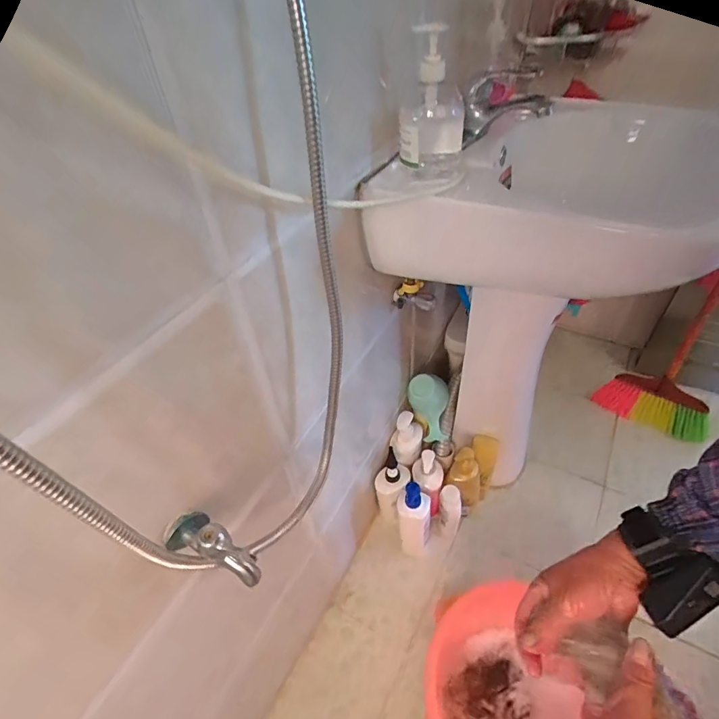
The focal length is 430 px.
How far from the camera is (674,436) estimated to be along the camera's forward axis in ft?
3.947

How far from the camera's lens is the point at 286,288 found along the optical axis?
49.4cm

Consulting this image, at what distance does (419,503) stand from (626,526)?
20.36 inches

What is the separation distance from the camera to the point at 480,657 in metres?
0.814

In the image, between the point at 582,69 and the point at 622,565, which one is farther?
the point at 582,69

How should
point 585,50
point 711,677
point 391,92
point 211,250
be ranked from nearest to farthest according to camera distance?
point 211,250
point 391,92
point 585,50
point 711,677

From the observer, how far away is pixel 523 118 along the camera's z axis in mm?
577

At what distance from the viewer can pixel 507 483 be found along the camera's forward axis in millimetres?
1107

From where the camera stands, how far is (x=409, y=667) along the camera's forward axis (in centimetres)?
87.8

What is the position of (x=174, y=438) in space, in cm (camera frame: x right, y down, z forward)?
(-17.1, 7.4, 40.1)

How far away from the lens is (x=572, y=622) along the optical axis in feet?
1.282

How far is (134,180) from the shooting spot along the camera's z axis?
29.2 centimetres

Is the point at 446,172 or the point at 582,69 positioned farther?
the point at 582,69

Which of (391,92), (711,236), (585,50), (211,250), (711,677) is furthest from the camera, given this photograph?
(711,677)

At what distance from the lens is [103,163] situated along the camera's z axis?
0.275 metres

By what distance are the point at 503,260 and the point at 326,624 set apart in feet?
2.796

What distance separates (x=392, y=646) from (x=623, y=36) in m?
1.191

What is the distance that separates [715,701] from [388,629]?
62.3 cm

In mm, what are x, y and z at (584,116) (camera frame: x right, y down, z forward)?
(325, -351, 626)

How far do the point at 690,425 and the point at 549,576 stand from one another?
1043 mm

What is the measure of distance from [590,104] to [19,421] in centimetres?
75.9

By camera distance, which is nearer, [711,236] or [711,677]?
[711,236]

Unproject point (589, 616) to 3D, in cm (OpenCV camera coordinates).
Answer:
(20.7, 23.1, 38.9)
